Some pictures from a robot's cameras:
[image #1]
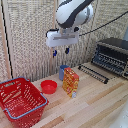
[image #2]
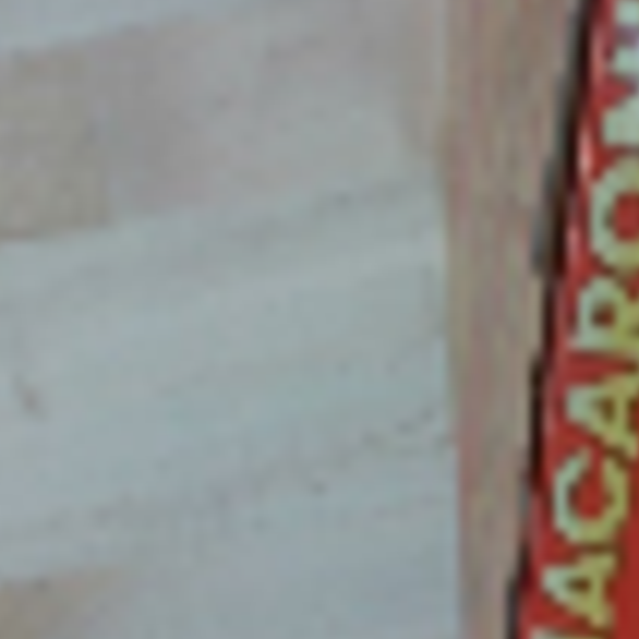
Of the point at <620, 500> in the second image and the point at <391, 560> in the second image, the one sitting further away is the point at <391, 560> in the second image.
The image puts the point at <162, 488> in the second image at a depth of 0.41 m.
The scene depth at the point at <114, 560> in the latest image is 0.42 m.
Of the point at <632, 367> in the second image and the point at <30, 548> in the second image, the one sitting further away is the point at <30, 548> in the second image.
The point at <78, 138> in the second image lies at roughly 0.37 m from the camera.
